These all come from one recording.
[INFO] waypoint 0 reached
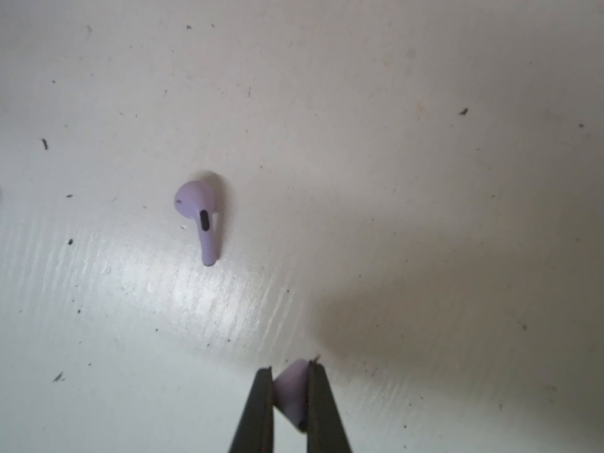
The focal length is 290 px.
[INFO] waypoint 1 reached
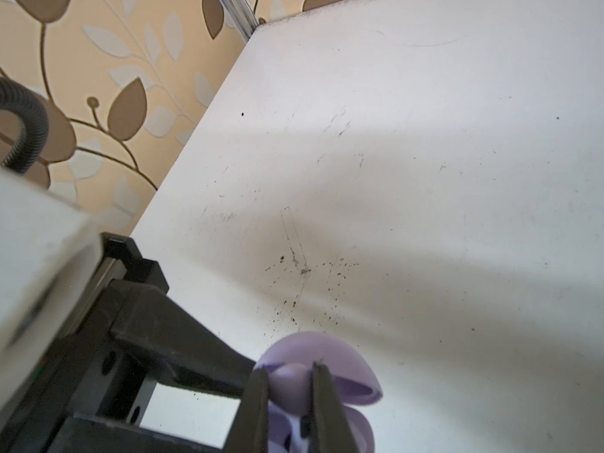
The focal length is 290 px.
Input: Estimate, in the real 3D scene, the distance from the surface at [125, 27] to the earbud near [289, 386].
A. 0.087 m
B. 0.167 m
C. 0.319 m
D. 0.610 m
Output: D.
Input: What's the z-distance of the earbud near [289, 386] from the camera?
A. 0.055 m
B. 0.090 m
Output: B.
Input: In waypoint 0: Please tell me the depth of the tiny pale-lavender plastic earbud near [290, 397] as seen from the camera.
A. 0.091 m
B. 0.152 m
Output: A.
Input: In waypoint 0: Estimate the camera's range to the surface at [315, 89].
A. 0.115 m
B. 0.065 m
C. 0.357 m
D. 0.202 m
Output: A.
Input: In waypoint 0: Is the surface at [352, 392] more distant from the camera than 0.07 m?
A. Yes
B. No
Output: A.
